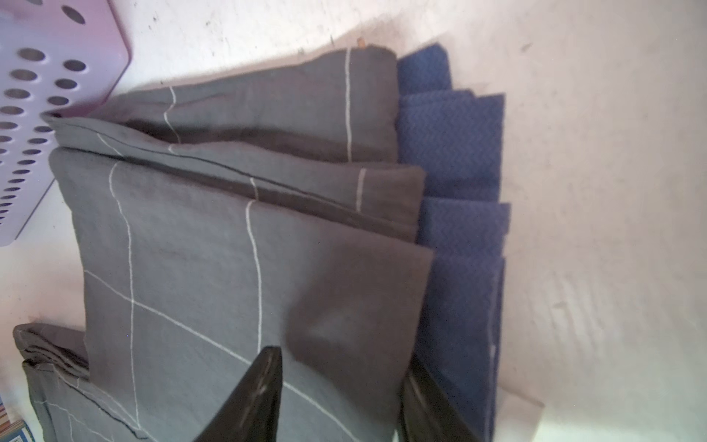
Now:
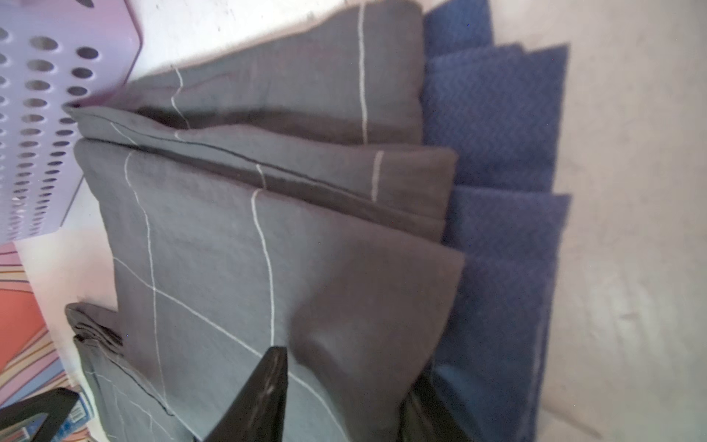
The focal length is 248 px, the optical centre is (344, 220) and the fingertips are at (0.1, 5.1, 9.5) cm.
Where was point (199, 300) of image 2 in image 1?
[182, 309]
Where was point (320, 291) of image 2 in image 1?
[308, 293]
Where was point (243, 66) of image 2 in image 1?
[239, 89]
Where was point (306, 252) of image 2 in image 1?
[296, 257]
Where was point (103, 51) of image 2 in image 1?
[91, 64]
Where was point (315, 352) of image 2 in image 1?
[304, 352]
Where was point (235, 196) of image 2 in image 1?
[229, 207]
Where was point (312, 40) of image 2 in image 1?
[305, 73]
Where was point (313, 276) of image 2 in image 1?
[302, 279]
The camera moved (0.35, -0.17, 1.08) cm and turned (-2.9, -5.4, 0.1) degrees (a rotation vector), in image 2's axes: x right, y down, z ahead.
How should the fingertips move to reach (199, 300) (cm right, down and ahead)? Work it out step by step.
Same point in image 1: (182, 309)
Lens distortion: small
Corrected for the turn = (182, 309) rotated by (2.9, 5.4, -0.1) degrees = (216, 291)
Shift in x = 216 - 199 = 17 px
Pixels from centre = 216 - 344 = -128 px
Depth = (focal length * move right - pixels from centre * move ahead) / shift = (248 * 0.35 - (-128) * 1.08) / 17 = (86.8 - (-138.24)) / 17 = 225.04 / 17 = 13.2 cm
Right of the camera: about -7.7 cm
Down from the camera: about 3.9 cm
From the fingertips = (right, down, depth) - fingertips = (-7.7, 3.9, 13.2) - (0.1, 5.1, 9.5) = (-7.8, -1.2, 3.7) cm
Would closing now pinch that exact spot? no
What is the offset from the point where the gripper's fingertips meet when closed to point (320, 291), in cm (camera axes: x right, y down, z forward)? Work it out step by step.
Same point in image 1: (308, 293)
Lens distortion: small
Corrected for the turn = (308, 293) rotated by (2.9, 5.4, -0.1) degrees = (332, 279)
Shift in x = 332 - 320 = 12 px
Pixels from centre = 332 - 344 = -12 px
Depth = (focal length * move right - pixels from centre * move ahead) / shift = (248 * 0.35 - (-12) * 1.08) / 12 = (86.8 - (-12.96)) / 12 = 99.76 / 12 = 8.3 cm
Right of the camera: about -0.8 cm
Down from the camera: about 2.2 cm
From the fingertips = (right, down, depth) - fingertips = (-0.8, 2.2, 8.3) - (0.1, 5.1, 9.5) = (-0.9, -2.9, -1.2) cm
Would closing now pinch that exact spot? no
